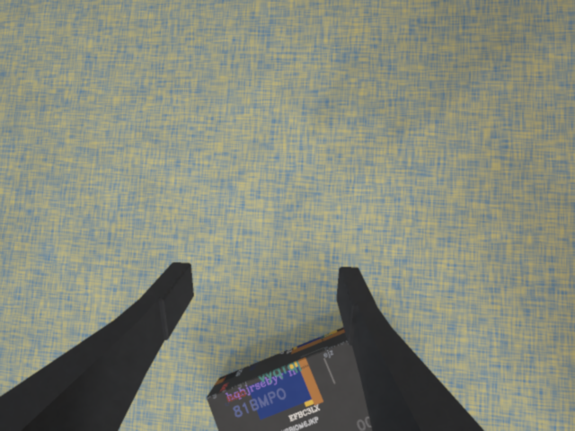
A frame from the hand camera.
Work out how far the box near column 295, row 391 is from the camera's viewpoint.
(1) 51.6cm
(2) 34.3cm
(3) 22.8cm
(4) 15.1cm
Answer: 3
How far off is the spot at pixel column 363, row 53 from the box near column 295, row 391?
(1) 32.6cm
(2) 54.6cm
Answer: 1
Compare the depth of the spot at pixel column 95, row 125 and the spot at pixel column 555, row 217. Which is farther?
(1) the spot at pixel column 555, row 217
(2) the spot at pixel column 95, row 125
Answer: 2
Need depth of the spot at pixel column 451, row 154 from the camera.
(1) 127.8cm
(2) 26.5cm
(3) 12.1cm
(4) 58.2cm
Answer: 2
Checking: how far is the spot at pixel column 532, row 40 from my camera right now?
(1) 26.7cm
(2) 51.6cm
Answer: 1
